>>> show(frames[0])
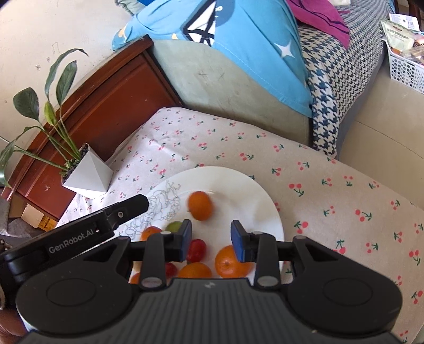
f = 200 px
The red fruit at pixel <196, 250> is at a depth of 186 mm.
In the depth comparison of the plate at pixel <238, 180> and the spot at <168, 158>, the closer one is the plate at pixel <238, 180>.
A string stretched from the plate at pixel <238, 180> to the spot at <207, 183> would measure 40 mm.
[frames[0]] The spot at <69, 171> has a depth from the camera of 306 mm.
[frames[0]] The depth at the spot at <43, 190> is 343 mm.
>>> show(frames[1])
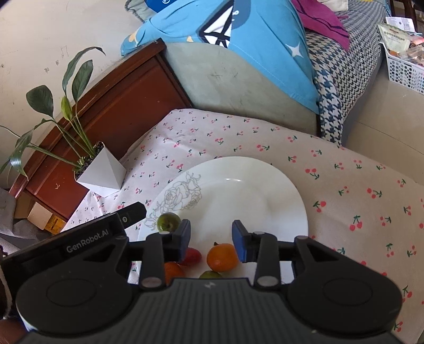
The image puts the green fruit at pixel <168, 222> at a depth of 203 mm.
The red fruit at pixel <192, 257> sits 193 mm from the camera.
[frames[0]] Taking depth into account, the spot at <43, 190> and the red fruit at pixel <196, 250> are 409 mm apart.
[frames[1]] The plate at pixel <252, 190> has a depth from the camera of 223 mm.
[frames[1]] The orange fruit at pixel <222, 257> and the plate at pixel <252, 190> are 88 mm apart.
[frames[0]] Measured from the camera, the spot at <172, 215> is 242 mm away.
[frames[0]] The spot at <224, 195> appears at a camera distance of 222 mm.
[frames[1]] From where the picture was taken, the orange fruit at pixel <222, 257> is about 167 mm away.
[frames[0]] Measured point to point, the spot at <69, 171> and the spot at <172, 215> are 234 mm apart.
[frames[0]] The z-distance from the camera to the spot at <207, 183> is 238 mm.
